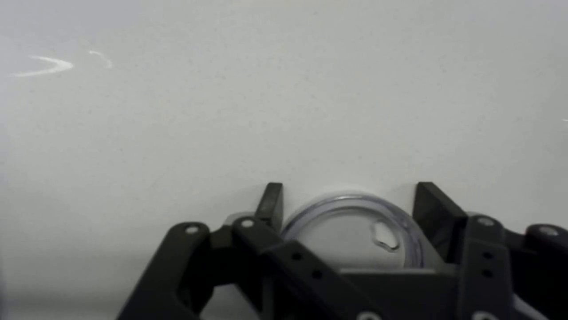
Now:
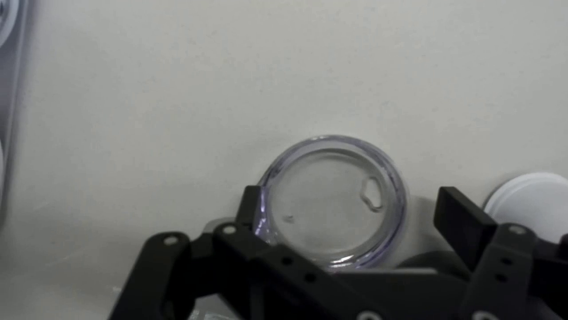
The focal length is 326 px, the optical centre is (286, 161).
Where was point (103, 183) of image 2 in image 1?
out of view
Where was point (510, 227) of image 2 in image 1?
on the gripper
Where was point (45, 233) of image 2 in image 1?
out of view
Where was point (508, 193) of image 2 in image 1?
hidden
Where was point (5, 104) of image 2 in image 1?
out of view
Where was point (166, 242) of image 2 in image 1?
on the gripper
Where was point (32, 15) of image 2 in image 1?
out of view
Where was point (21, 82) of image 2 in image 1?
out of view
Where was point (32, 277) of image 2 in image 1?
out of view
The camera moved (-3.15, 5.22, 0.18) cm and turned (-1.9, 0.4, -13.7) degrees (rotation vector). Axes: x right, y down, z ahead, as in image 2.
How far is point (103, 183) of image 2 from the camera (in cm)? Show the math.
Match in image 1: out of view, so can't triangulate
Estimated depth ≈ 17.6 cm
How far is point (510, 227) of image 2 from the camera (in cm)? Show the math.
Match in image 1: it moves with the camera, so can't triangulate
Estimated depth ≈ 11.5 cm
